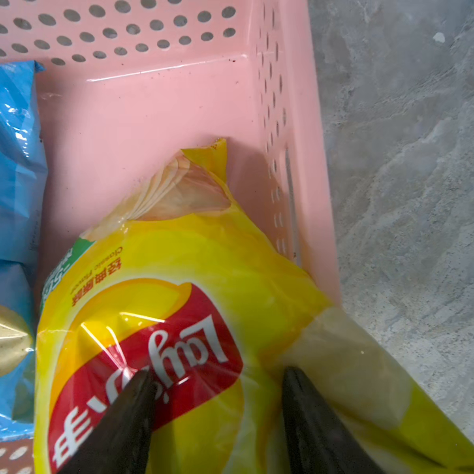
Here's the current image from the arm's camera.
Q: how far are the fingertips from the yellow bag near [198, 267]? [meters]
0.042 m
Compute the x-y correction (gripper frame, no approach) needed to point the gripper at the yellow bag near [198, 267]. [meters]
left: 0.006 m, then up: 0.041 m
